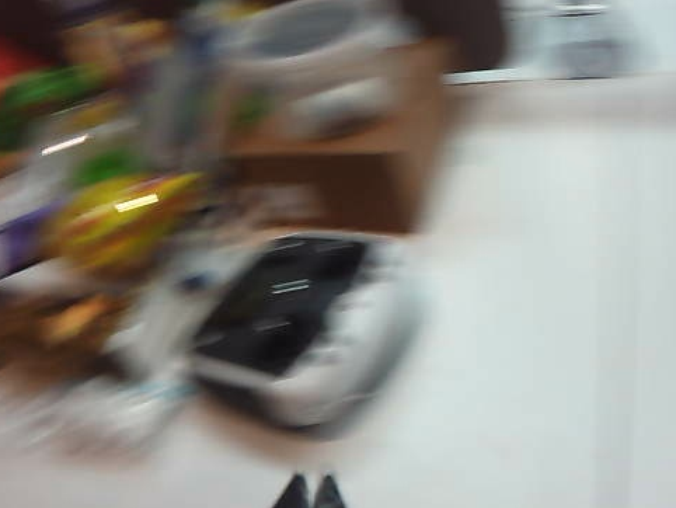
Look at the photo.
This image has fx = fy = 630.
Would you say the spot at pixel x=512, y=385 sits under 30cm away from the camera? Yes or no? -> no
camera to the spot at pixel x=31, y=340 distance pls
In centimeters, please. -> The spot at pixel x=31, y=340 sits about 57.8cm away.
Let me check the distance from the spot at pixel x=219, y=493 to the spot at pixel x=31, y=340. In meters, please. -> It's about 0.248m.
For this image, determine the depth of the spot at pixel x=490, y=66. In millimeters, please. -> About 715mm from the camera.
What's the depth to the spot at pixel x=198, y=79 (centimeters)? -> The camera is 58.7cm from the spot at pixel x=198, y=79.
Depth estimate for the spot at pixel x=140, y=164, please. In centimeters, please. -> Somewhere near 57.4cm.
